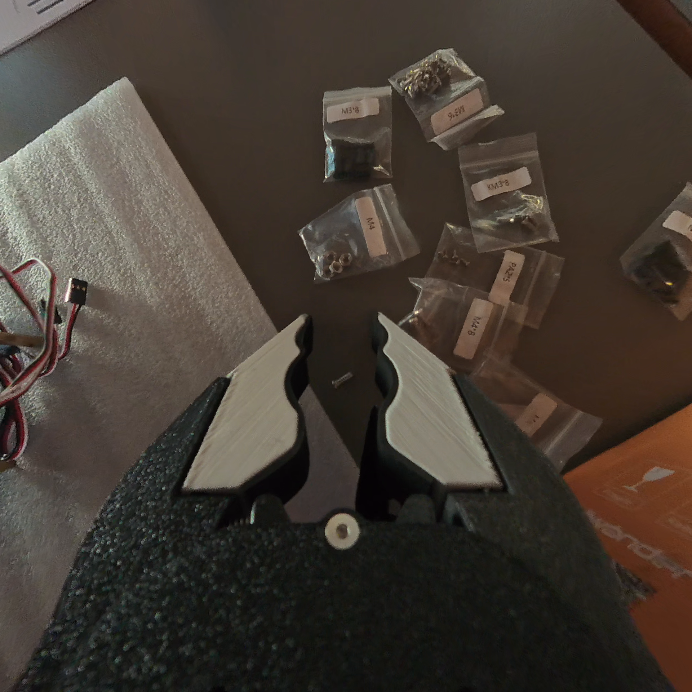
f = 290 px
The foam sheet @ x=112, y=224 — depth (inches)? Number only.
7.0

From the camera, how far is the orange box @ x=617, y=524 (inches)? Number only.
3.7

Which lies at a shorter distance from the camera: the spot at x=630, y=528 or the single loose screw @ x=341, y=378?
spot at x=630, y=528

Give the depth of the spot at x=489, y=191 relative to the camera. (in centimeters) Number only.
15.6

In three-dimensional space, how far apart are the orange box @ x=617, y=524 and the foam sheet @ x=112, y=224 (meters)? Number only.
0.279

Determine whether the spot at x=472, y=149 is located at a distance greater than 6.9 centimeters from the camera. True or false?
true

